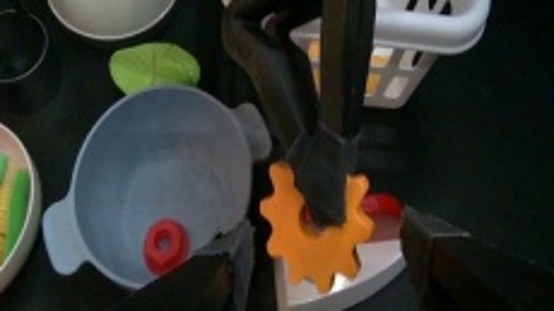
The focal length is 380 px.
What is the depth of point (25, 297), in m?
0.26
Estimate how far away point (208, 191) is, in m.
0.30
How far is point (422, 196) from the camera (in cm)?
33.8
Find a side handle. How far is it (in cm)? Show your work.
Position in the image: (66, 239)
Edges: (46, 242), (78, 232)
Size in pixels = sqrt((78 - 46)^2 + (242 - 232)^2) = 34 px
Real size ≈ 1.9 cm
Depth = focal length * real size / size in pixels = 380 * 1.9 / 34 = 21.2 cm
